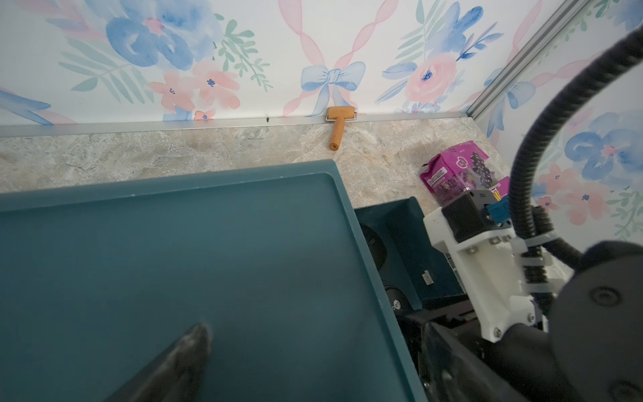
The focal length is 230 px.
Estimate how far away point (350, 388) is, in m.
0.102
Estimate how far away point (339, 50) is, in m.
0.430
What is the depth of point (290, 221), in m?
0.131
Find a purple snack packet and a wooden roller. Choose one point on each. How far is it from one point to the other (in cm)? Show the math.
Purple snack packet: pixel (460, 171), depth ≈ 43.8 cm
Wooden roller: pixel (340, 113), depth ≈ 50.7 cm
Gap in the image plane ≈ 26.3 cm
Depth gap = 50.7 - 43.8 = 6.9 cm
Distance = √(gap in the image plane² + depth gap²) = √(26.3² + 6.9²) = 27.2 cm
